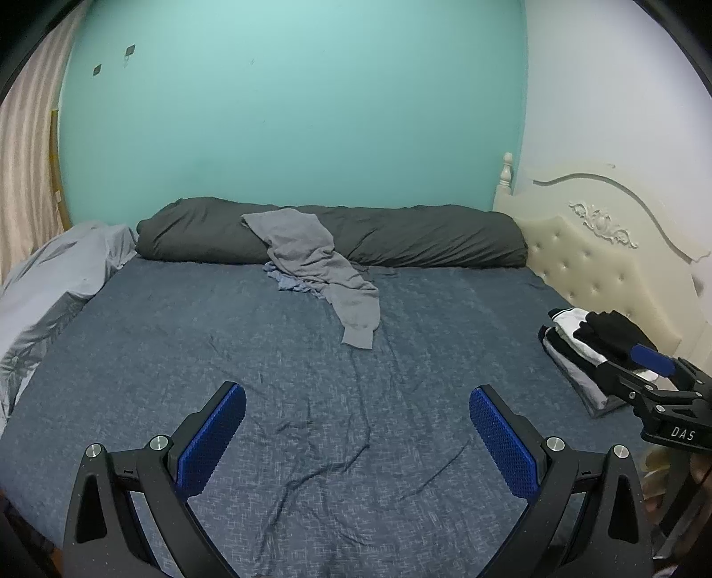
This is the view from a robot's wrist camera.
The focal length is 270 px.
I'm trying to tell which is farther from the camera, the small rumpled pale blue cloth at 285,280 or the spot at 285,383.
The small rumpled pale blue cloth at 285,280.
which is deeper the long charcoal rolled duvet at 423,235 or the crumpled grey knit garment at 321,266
The long charcoal rolled duvet.
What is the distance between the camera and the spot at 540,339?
751 millimetres.
